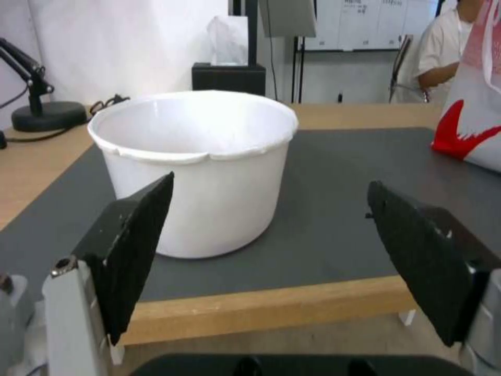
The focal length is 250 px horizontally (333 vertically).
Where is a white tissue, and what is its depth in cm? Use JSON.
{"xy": [228, 30], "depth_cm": 68.1}
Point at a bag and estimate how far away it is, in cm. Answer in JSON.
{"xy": [468, 136], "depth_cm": 43.9}
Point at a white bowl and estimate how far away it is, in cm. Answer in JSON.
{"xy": [222, 140], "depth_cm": 38.8}
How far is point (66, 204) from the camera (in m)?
0.323
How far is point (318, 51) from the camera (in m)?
2.775
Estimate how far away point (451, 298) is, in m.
0.076
